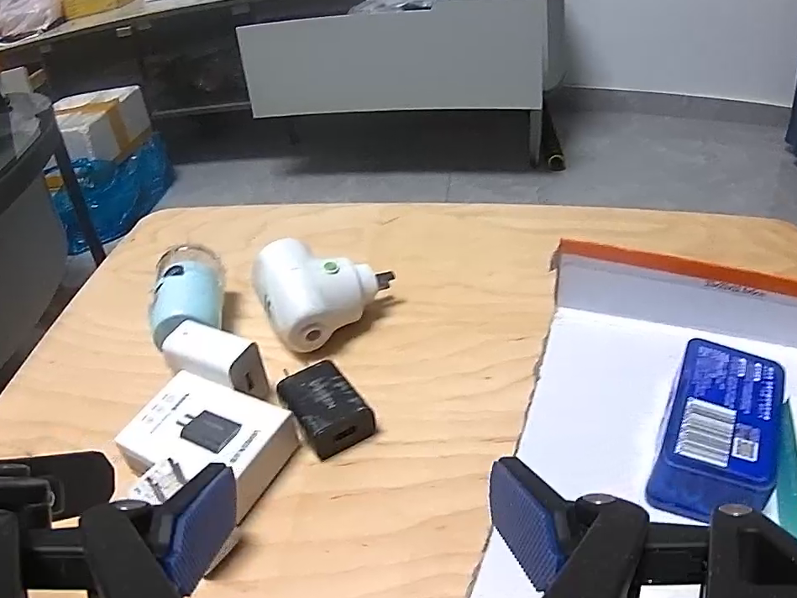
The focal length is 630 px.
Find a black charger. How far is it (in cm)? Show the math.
Location: (317, 395)
Opposite edges: (302, 369), (352, 445)
Size in pixels = √((352 − 302)² + (445 − 369)²) = 91 px
Real size ≈ 4.7 cm
Depth = focal length × real size / size in pixels = 630 × 4.7 / 91 = 32.5 cm
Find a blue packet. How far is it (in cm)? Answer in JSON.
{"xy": [724, 414], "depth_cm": 24.5}
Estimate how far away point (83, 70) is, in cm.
134.6
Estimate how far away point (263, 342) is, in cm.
37.1
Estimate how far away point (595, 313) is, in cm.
35.2
